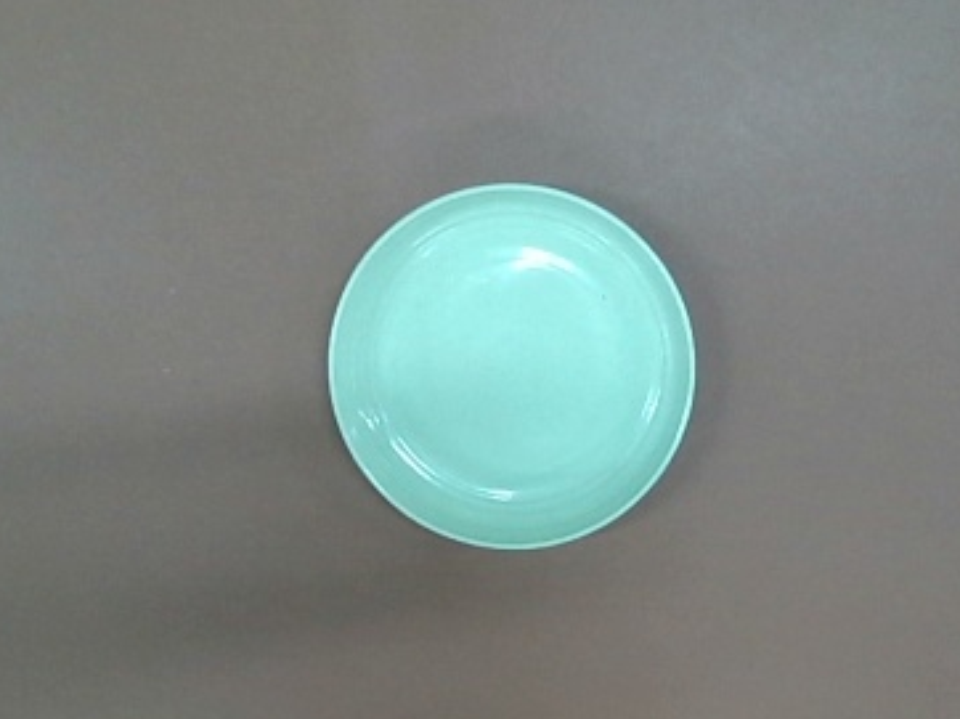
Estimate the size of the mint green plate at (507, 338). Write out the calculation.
Physical size ≈ 19.8 cm
Edges: (511, 184), (511, 547)
Size in pixels = 547 - 184 = 363 px
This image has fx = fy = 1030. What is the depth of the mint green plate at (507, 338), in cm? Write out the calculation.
Depth = focal length · physical size / size in pixels = 1030 · 19.8 / 363 = 56.2 cm
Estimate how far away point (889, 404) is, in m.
0.581
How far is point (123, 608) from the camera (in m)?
0.614
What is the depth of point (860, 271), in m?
0.565
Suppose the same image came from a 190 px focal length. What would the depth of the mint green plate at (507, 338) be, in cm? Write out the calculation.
Depth = focal length · physical size / size in pixels = 190 · 19.8 / 363 = 10.4 cm
